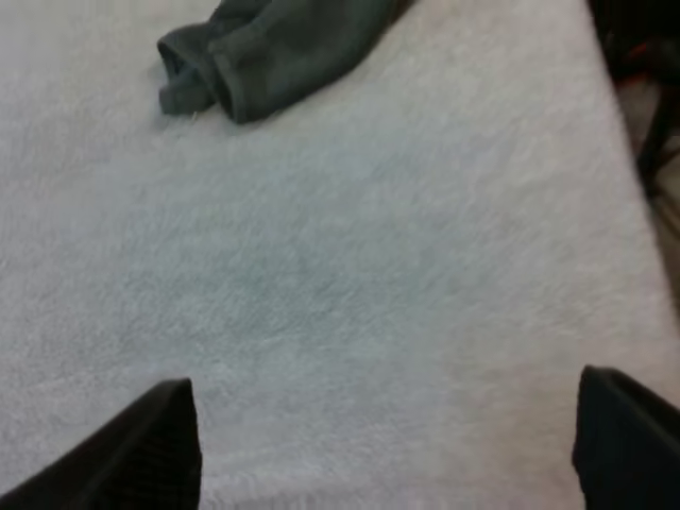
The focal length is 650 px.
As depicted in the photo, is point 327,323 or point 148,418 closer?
point 148,418

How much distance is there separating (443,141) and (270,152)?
120 millimetres

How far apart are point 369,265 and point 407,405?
0.298ft

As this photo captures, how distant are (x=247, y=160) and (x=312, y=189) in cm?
5.6

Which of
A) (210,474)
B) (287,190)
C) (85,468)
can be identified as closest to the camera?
(85,468)

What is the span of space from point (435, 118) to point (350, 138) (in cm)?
5.9

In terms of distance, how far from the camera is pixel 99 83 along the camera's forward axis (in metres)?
0.51

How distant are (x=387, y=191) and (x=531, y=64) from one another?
132 mm

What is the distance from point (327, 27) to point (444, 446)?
0.29m

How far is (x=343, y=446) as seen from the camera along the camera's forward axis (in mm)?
365

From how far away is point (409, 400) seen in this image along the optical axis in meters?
0.37

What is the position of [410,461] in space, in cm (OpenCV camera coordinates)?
(3.4, 10.7, 35.5)

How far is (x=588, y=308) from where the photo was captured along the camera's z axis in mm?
369

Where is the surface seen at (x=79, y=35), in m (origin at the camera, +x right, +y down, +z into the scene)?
(-0.220, -0.188, 0.534)

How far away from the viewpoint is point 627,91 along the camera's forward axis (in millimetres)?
1120

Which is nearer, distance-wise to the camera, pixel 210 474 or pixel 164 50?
pixel 210 474

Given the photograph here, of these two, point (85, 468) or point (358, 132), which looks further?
point (358, 132)

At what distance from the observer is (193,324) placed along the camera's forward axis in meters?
0.41

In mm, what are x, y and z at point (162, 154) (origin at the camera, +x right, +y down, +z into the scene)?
(-135, -80, 472)

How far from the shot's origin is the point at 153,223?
0.45 m

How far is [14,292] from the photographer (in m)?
0.45

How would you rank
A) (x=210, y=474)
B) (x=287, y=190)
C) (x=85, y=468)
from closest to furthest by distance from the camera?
1. (x=85, y=468)
2. (x=210, y=474)
3. (x=287, y=190)

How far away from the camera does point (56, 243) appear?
45.9 cm
